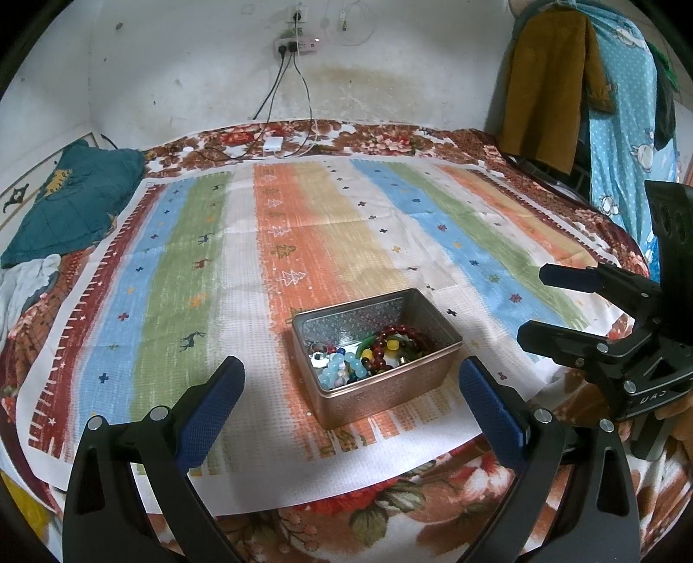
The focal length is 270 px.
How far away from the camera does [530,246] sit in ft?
1.758

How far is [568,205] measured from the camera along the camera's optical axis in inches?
31.82

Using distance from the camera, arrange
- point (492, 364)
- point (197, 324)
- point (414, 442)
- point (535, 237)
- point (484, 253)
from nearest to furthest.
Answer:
point (414, 442), point (492, 364), point (197, 324), point (484, 253), point (535, 237)

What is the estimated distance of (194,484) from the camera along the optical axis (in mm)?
154

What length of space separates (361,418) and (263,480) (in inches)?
4.29

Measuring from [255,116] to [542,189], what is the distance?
51.42 inches

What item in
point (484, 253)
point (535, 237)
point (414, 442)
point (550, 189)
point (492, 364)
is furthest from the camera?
point (550, 189)

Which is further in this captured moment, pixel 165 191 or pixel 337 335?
pixel 165 191

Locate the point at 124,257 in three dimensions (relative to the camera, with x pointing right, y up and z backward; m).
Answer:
(-0.447, 0.057, -0.382)

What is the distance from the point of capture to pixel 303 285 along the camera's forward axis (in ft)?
1.219

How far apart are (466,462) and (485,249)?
1.384 ft

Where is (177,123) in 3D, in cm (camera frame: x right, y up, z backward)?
(-74.6, 70.3, -80.4)

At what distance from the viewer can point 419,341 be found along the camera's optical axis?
0.289 m

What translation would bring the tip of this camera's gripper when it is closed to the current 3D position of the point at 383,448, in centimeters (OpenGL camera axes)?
(3.0, -11.4, -8.2)

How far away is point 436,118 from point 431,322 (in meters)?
1.317

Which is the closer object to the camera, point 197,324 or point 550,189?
point 197,324

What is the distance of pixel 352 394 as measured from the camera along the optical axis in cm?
19.3

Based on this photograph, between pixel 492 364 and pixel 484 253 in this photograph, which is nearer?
pixel 492 364

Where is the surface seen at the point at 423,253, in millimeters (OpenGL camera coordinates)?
(130, 60, -464)

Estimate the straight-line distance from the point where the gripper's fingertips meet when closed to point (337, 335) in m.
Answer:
0.159

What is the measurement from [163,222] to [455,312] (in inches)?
23.96

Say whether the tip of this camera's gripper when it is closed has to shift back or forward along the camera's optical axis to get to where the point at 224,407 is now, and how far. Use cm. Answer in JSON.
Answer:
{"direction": "back", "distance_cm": 4.5}

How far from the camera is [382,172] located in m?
0.775

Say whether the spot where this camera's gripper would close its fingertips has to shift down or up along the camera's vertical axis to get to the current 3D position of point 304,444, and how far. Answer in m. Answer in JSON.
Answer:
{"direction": "down", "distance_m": 0.108}

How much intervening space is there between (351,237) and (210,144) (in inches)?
32.51

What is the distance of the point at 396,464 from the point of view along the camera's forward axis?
20.2 cm

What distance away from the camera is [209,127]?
2.883ft
